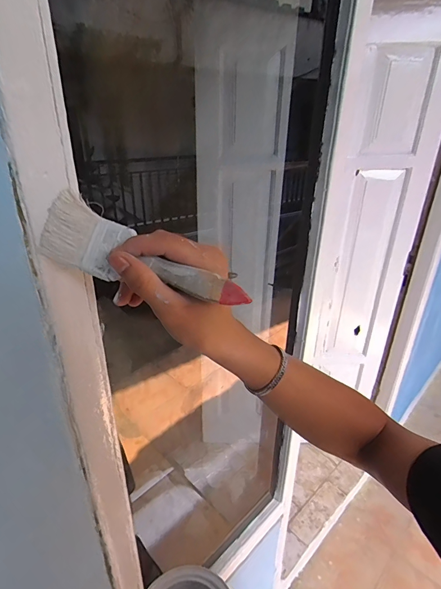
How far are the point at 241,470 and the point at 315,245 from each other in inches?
53.08

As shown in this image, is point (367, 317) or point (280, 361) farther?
point (367, 317)

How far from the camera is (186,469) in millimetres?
1791

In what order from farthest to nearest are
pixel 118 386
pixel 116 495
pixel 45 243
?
pixel 118 386
pixel 116 495
pixel 45 243

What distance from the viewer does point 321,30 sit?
51.9cm

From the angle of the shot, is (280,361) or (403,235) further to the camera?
(403,235)

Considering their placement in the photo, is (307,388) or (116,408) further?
(116,408)

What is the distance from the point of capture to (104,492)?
1.530 ft

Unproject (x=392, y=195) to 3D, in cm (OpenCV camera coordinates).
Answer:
(60.1, -34.4, 121.7)

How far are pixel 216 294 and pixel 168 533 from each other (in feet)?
5.24

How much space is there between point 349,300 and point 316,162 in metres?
0.95

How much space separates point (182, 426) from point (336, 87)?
170.0 cm

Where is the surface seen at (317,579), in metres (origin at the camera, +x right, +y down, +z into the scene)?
(0.378, 1.108, 1.361)

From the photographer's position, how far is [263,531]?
936mm

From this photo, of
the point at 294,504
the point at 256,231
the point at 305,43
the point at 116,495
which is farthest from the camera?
the point at 294,504

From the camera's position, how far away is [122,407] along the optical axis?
6.998 ft

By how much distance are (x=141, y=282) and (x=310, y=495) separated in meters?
1.62

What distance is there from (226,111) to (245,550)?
125.5 cm

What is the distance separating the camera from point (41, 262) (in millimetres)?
301

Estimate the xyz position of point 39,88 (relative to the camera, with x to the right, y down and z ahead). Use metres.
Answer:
(-0.134, -0.152, 0.258)

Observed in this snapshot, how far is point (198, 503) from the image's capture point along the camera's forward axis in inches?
62.06

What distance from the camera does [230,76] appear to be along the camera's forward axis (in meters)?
1.05

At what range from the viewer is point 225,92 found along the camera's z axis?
1067mm
